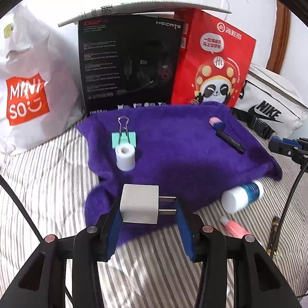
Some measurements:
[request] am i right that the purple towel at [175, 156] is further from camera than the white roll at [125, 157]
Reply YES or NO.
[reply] YES
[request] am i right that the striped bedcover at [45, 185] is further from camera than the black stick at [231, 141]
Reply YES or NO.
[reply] NO
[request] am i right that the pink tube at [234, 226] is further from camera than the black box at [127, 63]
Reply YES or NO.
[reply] NO
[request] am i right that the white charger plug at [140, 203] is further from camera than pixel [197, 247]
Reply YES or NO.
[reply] YES
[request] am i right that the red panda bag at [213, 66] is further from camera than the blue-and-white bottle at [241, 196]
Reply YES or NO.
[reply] YES
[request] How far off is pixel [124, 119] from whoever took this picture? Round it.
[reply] 11 inches
